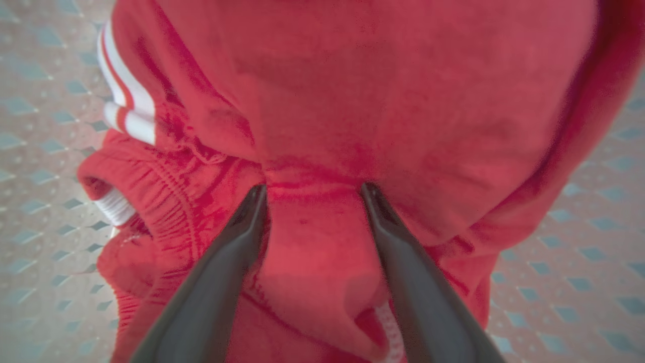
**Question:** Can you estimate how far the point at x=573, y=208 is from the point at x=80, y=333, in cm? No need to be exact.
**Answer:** 23 cm

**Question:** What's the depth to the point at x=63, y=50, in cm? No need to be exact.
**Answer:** 9 cm

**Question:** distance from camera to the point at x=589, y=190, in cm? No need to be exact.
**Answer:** 9 cm

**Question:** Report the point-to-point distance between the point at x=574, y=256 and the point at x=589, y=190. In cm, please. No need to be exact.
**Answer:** 3 cm

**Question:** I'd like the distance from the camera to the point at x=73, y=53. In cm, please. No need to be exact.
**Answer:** 9 cm

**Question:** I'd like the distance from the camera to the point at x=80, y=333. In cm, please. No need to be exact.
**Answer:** 11 cm

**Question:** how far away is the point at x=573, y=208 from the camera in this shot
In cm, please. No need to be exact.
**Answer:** 10 cm

